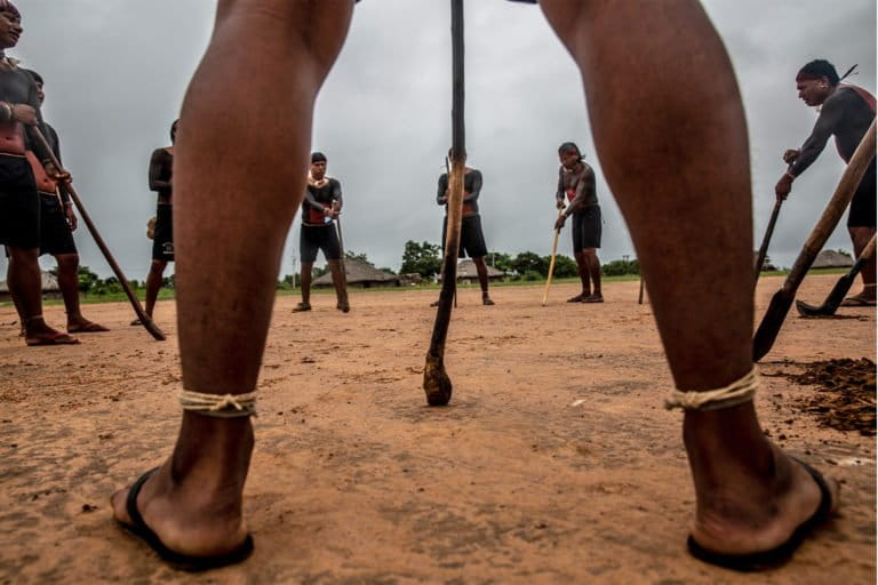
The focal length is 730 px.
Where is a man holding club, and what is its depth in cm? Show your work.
Pixel: (60, 227)
Opposite edges: (28, 70), (78, 333)
Size in pixels = sqrt((78 - 28)**2 + (333 - 70)**2) = 268 px
Actual size ~ 168.0 cm
Depth = focal length * actual size / size in pixels = 730 * 168.0 / 268 = 457.6 cm
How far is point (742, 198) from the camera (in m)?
1.298
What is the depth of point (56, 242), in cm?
452.5
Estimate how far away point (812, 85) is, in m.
4.852
